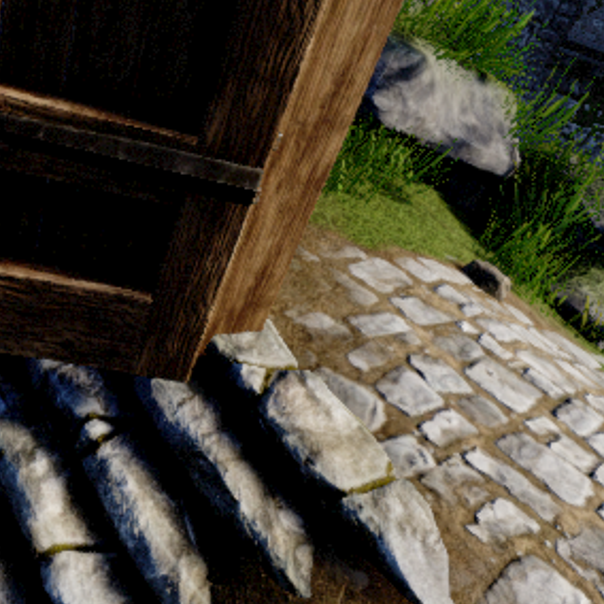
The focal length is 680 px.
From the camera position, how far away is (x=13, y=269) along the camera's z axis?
212 cm

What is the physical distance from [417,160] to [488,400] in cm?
326

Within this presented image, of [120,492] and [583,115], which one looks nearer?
[120,492]

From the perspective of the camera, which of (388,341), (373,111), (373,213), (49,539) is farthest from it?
(373,111)

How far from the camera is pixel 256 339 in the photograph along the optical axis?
9.85 ft

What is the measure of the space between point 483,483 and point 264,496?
933 mm

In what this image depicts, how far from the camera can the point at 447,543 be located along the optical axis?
255 centimetres

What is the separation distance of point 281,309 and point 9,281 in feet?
5.15

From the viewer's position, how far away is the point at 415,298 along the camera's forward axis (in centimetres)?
406

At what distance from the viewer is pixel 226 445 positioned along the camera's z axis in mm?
2615

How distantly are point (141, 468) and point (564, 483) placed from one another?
1798 millimetres

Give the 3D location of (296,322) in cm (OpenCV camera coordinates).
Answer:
(-5, 11, 340)

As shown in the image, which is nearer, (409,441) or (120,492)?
(120,492)

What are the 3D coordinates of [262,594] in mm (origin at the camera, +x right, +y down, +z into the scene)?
(-138, 995, 2236)

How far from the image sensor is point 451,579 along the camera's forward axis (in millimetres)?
2404

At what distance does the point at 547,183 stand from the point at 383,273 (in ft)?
11.0

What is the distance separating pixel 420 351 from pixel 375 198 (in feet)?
6.91

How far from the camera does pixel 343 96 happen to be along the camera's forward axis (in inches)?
98.5

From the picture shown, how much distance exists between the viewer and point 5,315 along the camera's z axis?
2198mm

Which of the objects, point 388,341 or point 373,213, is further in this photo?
point 373,213

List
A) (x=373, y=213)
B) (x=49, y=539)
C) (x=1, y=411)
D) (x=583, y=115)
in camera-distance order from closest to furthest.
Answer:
1. (x=49, y=539)
2. (x=1, y=411)
3. (x=373, y=213)
4. (x=583, y=115)

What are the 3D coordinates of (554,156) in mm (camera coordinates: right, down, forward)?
(2213, -1279, 6799)

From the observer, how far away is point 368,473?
2.65 meters
